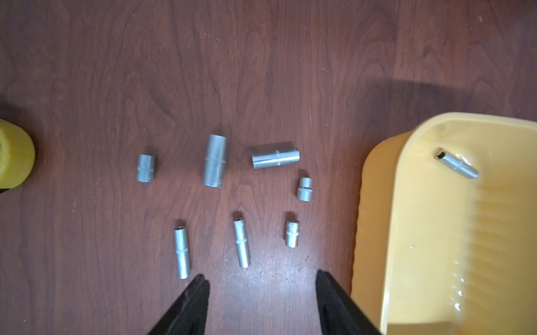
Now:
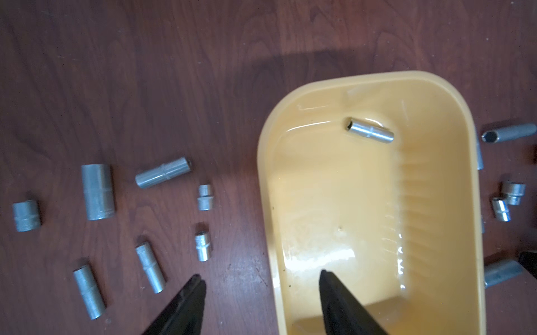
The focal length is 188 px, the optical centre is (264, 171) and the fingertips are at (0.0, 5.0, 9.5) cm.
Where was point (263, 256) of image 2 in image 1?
[338, 256]
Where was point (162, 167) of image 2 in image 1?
[276, 153]
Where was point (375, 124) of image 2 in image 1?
[462, 159]
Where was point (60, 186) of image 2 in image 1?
[177, 148]
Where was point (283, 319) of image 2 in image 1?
[385, 325]
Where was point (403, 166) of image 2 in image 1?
[480, 203]
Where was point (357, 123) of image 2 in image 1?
[448, 155]
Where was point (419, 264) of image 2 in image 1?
[479, 295]
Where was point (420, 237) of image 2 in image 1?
[485, 270]
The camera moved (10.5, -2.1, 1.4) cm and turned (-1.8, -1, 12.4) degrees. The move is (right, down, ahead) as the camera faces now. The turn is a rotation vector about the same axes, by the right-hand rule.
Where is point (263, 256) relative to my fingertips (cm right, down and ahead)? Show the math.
Same point in image 1: (338, 256)
Lens distortion: small
Corrected for the turn = (338, 256) rotated by (1.8, 1, -12.4) degrees = (357, 232)
Disparity in x = 357 - 263 = 94 px
Pixels from centre = 357 - 264 = 93 px
Depth = (focal length * move right - pixels from centre * move ahead) / disparity = (188 * 10.5 - 93 * 1.4) / 94 = (1974 - 130.2) / 94 = 1843.8 / 94 = 19.6 cm
Right of the camera: about -0.2 cm
Down from the camera: about 8.3 cm
Offset = (right, down, depth) - fingertips = (-0.2, 8.3, 19.6) - (0.0, 5.0, 9.5) = (-0.2, 3.3, 10.1) cm
Between the fingers? no
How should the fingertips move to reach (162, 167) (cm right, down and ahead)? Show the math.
Same point in image 1: (276, 153)
Lens distortion: small
Corrected for the turn = (276, 153) rotated by (1.8, 1, -12.4) degrees = (275, 145)
Disparity in x = 275 - 162 = 113 px
Pixels from centre = 275 - 264 = 11 px
Depth = (focal length * move right - pixels from centre * move ahead) / disparity = (188 * 10.5 - 11 * 1.4) / 113 = (1974 - 15.4) / 113 = 1958.6 / 113 = 17.3 cm
Right of the camera = (x - centre x) * depth / focal length = (162 - 264) * 17.3 / 188 = -9.4 cm
Down from the camera = (y - centre y) * depth / focal length = (167 - 171) * 17.3 / 188 = -0.4 cm
Offset = (right, down, depth) - fingertips = (-9.4, -0.4, 17.3) - (0.0, 5.0, 9.5) = (-9.4, -5.4, 7.8) cm
Between the fingers? no
